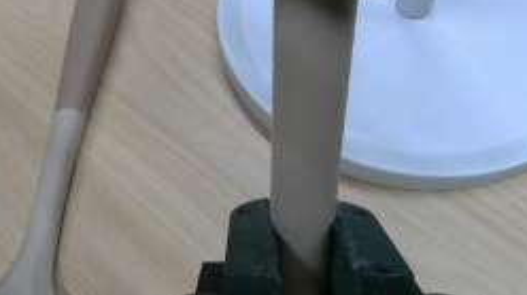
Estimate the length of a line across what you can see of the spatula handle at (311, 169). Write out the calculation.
Real size ≈ 1.2 cm
Endpoints: (273, 169), (337, 170)
Size in pixels = √((337 − 273)² + (170 − 169)²) = 64 px
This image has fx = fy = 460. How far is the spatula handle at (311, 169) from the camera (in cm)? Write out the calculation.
Distance = focal length × real size / size in pixels = 460 × 1.2 / 64 = 8.6 cm
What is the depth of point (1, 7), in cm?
26.9
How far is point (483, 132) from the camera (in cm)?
21.3
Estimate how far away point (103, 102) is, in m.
0.239
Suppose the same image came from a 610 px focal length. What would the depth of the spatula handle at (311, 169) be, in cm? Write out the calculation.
Distance = focal length × real size / size in pixels = 610 × 1.2 / 64 = 11.4 cm
